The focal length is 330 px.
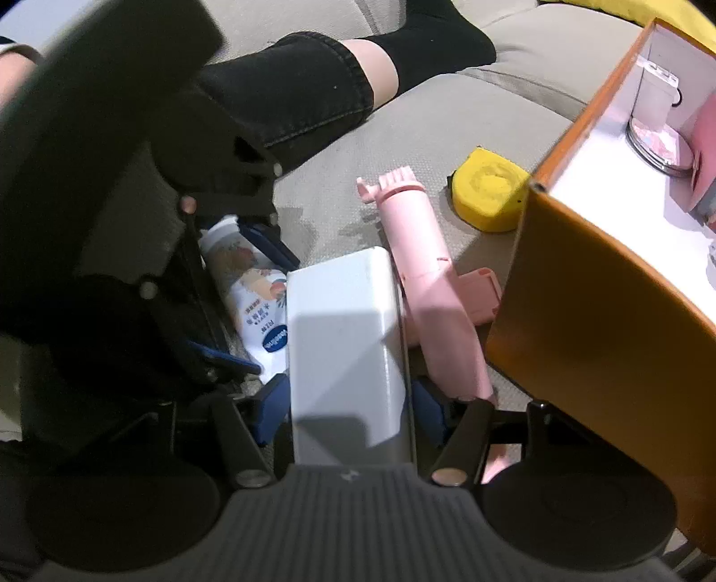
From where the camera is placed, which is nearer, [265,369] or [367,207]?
[265,369]

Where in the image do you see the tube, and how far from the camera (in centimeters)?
[251, 291], 16.3 centimeters

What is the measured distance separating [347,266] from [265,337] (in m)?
0.06

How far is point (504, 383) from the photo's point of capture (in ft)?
0.46

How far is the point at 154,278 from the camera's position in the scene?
0.10 metres

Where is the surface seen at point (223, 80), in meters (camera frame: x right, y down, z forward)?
(-0.090, -0.155, 0.181)

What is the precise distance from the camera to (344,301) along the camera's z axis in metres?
0.13

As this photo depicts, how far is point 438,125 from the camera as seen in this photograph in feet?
0.76

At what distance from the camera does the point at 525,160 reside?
192 mm

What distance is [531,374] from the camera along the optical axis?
0.390 ft

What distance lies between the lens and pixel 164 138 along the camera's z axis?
0.283 ft

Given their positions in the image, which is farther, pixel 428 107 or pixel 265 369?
pixel 428 107

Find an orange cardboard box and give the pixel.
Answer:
(582,336)

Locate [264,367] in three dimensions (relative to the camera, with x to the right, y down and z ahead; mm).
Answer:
(-43, 31, 157)

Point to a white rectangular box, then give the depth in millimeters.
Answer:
(345,349), 126 millimeters

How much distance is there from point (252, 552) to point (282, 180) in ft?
0.83

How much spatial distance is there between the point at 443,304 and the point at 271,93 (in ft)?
0.59

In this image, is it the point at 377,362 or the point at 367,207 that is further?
the point at 367,207

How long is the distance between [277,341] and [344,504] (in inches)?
4.48

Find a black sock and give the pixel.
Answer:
(440,49)

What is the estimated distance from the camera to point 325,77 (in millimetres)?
204
